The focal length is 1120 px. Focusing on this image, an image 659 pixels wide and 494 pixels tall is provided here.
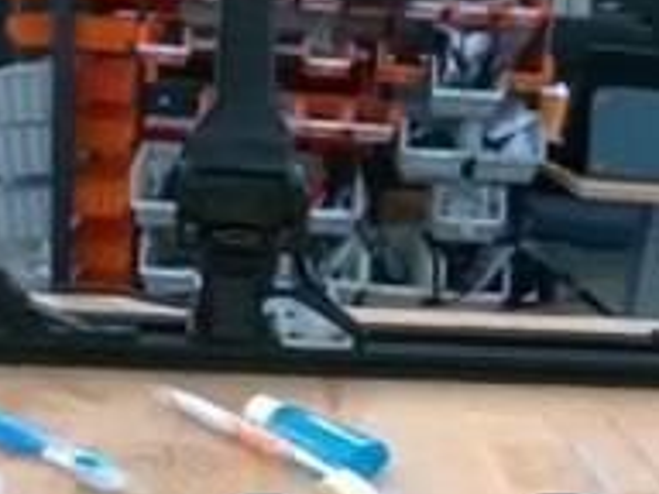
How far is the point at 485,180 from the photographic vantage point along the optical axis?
2376 millimetres

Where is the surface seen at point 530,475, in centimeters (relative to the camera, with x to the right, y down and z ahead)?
(11.3, 12.9, 61.9)

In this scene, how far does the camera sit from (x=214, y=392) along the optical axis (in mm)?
712

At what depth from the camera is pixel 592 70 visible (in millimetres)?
2436

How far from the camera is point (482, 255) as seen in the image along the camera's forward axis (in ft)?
8.05

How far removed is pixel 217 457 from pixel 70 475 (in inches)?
3.33

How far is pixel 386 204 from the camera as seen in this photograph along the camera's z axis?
2447 mm

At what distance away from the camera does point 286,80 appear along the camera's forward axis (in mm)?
2407

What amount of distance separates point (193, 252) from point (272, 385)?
4.23 inches

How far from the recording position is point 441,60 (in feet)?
7.76

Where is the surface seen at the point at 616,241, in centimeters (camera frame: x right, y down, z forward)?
(72.0, -0.8, 282.5)

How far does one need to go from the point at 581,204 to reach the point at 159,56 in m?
1.05

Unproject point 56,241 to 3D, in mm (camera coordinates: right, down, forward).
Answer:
(-664, -9, 2689)

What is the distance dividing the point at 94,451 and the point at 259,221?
20.0cm

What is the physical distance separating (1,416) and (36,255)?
2257mm

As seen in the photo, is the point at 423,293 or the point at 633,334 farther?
the point at 423,293

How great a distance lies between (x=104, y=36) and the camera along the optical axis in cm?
262.3

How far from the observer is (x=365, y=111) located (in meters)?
2.41

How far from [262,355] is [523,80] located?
1.75 m
